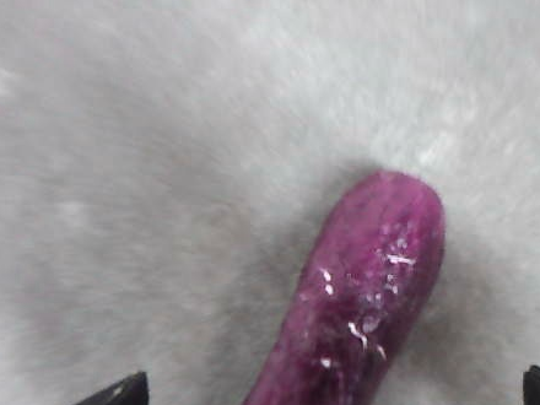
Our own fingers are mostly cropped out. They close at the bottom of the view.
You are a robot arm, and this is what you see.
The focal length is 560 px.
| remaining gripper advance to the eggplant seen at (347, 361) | 0.036m |
